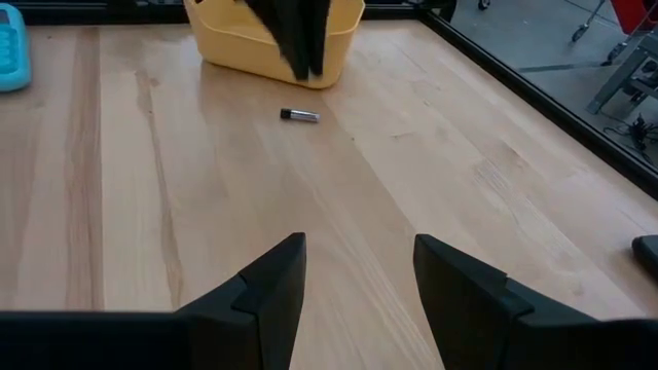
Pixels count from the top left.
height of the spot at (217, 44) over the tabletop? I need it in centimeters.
3.2
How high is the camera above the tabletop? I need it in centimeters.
21.8
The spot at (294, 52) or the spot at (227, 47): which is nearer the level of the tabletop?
spot at (227, 47)
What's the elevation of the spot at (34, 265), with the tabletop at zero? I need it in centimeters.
0.0
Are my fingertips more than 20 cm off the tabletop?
No.
